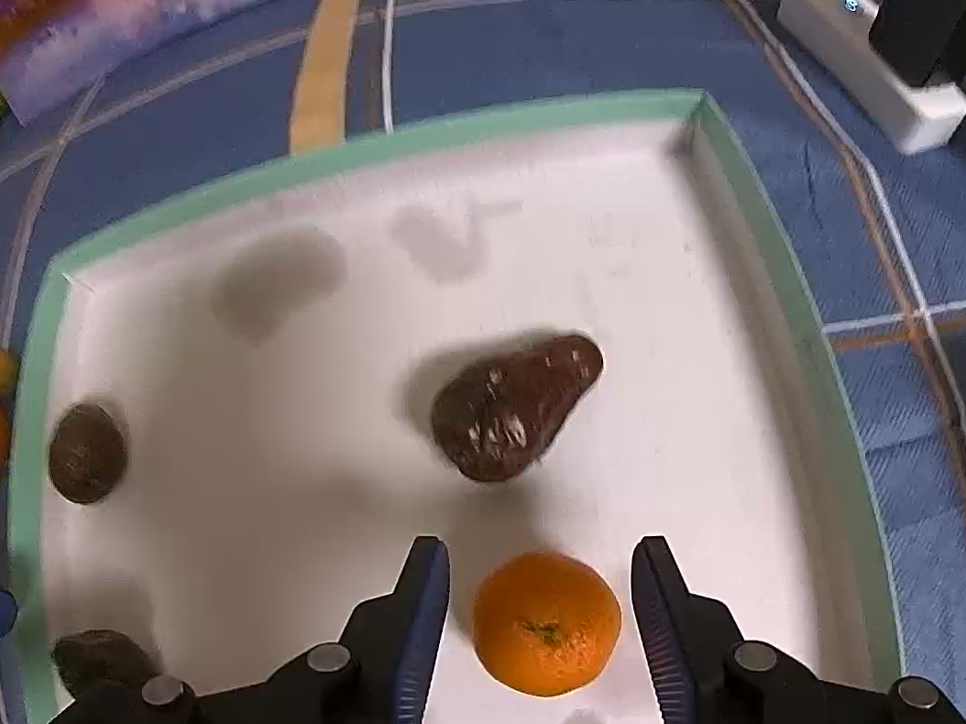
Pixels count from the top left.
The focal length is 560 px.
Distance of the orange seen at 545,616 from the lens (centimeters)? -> approx. 12.9 cm
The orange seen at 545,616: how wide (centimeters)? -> approx. 3.7 cm
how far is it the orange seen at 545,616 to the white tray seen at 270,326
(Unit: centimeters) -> approx. 14.3 cm
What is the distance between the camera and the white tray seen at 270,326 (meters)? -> approx. 0.191 m
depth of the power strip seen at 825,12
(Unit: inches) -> approx. 8.2 in
